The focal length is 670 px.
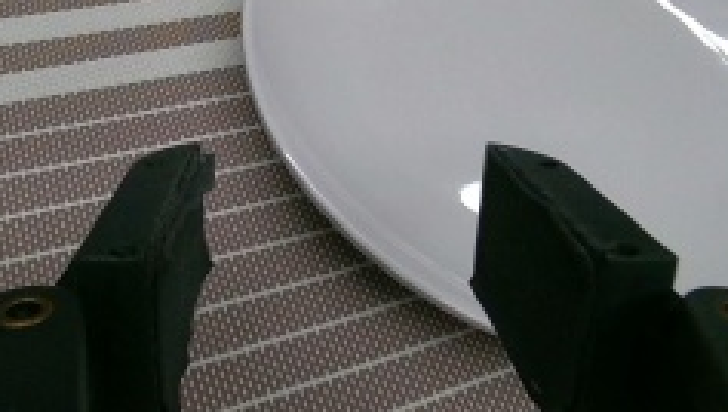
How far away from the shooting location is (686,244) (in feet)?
0.70

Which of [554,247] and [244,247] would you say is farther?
[244,247]

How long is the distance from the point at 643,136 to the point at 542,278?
0.550ft

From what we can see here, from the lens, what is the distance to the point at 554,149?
221mm

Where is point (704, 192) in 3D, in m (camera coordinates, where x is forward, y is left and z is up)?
(0.227, -0.108, 0.005)

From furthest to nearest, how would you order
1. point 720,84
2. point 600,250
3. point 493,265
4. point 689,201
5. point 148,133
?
point 720,84 → point 689,201 → point 148,133 → point 493,265 → point 600,250

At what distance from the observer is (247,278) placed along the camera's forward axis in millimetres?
176

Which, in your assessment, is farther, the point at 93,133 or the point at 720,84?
the point at 720,84

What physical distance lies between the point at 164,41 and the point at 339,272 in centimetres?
9.4

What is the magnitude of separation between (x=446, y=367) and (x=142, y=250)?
0.401 feet

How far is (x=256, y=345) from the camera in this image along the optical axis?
16.8 cm

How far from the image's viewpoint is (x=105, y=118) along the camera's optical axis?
18.8 centimetres

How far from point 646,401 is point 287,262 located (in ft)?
0.38

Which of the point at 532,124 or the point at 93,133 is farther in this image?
the point at 532,124

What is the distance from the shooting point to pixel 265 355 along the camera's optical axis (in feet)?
0.55

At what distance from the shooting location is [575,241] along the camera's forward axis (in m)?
0.08

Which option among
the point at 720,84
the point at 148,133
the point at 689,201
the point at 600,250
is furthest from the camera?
the point at 720,84

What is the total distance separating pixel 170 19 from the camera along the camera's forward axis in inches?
8.35

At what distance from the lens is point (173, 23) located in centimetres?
21.2

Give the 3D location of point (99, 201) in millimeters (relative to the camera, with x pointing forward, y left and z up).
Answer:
(175, 72, 1)

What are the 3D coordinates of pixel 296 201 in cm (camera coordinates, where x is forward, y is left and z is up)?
(19.1, 2.0, 0.1)

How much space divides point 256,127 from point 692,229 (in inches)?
5.41
